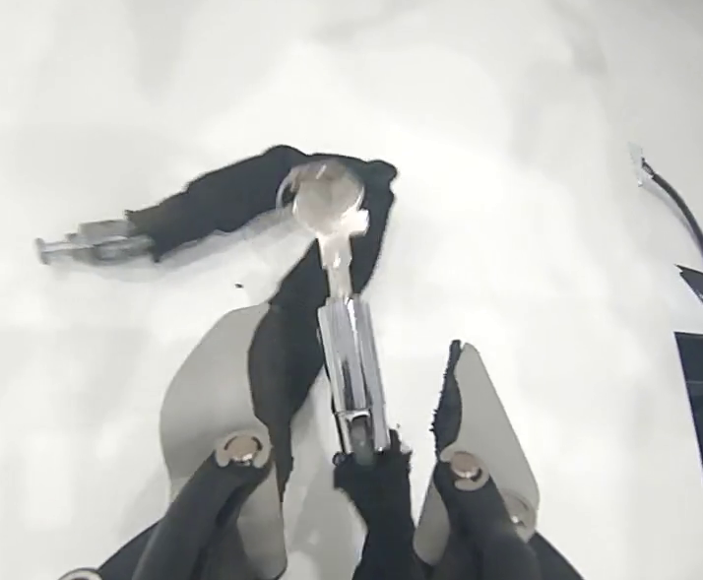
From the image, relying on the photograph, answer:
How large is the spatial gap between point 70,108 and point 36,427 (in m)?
0.151

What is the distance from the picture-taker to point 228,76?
10.27 inches

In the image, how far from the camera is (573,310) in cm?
26.3

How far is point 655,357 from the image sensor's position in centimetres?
26.7

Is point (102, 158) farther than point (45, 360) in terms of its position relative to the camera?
Yes

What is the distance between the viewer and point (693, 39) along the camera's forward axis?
1.867 meters

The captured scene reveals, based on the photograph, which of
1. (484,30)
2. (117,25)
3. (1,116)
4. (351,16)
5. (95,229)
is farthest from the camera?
(484,30)

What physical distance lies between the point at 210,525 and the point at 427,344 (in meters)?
0.170

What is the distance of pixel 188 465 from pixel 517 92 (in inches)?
12.82

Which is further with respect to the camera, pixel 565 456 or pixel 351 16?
pixel 351 16

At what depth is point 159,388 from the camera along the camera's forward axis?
18.0cm

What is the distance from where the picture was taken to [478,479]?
0.078 metres

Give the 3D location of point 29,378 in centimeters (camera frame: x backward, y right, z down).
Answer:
(-16.8, -12.2, 3.3)

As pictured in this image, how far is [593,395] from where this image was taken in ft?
0.798

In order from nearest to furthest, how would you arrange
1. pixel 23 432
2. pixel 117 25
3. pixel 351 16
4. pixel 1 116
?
pixel 23 432, pixel 1 116, pixel 117 25, pixel 351 16

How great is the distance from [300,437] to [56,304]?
113 mm

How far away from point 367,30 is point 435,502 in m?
0.302

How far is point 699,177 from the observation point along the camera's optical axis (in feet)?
4.951

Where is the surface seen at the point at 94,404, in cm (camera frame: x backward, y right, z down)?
(-17.1, -9.9, 4.3)

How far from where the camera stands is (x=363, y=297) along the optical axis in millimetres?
228

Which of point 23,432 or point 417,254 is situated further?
point 417,254

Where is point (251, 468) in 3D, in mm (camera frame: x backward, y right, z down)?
(-75, -17, 30)

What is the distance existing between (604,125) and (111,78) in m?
0.309
